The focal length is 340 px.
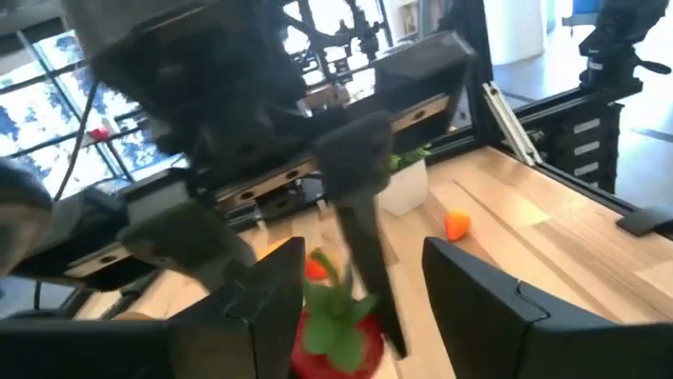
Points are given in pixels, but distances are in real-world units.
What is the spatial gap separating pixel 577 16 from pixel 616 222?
13.870ft

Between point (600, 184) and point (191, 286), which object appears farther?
point (600, 184)

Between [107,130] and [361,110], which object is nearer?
[361,110]

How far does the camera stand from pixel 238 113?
12.0cm

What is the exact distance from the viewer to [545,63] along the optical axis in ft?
11.175

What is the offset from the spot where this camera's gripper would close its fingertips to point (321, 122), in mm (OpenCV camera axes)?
(-17, -46, 20)

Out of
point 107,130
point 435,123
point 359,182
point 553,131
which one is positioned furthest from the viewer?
point 107,130

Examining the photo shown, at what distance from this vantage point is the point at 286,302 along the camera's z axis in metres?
0.079

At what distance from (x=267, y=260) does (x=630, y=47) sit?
0.709m

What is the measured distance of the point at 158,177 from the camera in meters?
0.121

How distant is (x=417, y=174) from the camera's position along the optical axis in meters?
0.458

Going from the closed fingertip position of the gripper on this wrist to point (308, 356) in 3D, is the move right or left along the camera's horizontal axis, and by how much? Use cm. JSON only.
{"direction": "left", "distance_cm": 1.9}

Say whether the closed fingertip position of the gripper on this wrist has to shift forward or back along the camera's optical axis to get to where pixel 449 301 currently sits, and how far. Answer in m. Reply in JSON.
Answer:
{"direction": "back", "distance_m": 0.023}

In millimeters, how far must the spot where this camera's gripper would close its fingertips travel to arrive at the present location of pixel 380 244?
8

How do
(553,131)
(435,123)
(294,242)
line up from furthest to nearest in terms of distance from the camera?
(553,131)
(435,123)
(294,242)

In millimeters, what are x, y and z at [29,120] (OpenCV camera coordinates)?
(-3278, -767, 3578)

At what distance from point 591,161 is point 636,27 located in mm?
214

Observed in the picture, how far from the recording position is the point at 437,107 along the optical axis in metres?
0.142

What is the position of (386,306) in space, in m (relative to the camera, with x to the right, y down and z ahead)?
(0.016, 0.037, 0.111)

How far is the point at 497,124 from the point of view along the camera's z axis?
1.838 ft

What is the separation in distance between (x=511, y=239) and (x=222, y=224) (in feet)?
1.109

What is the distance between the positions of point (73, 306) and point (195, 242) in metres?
0.569

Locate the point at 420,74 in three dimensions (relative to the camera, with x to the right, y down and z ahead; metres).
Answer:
(0.029, -0.042, 0.121)

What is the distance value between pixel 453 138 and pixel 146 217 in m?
0.574

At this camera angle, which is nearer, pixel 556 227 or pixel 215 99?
pixel 215 99

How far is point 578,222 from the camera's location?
0.360 m

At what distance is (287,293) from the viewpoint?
79mm
